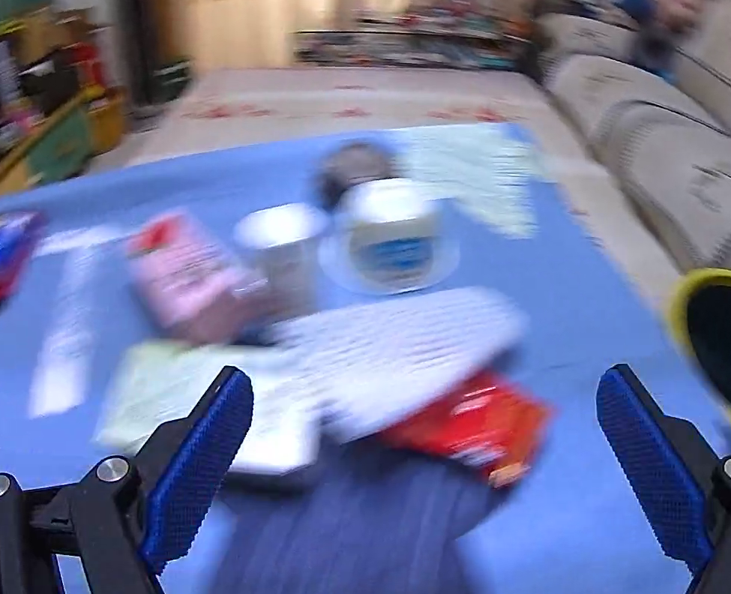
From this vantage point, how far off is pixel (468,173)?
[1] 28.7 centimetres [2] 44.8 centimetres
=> 2
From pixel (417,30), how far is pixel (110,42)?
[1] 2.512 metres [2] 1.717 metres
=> 2
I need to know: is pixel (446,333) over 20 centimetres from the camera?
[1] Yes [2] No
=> 1
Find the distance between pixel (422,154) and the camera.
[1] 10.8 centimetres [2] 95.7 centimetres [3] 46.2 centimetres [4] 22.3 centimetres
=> 3
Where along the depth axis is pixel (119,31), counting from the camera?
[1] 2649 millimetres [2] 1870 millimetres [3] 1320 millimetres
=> 2
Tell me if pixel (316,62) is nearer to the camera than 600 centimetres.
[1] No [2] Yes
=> 2
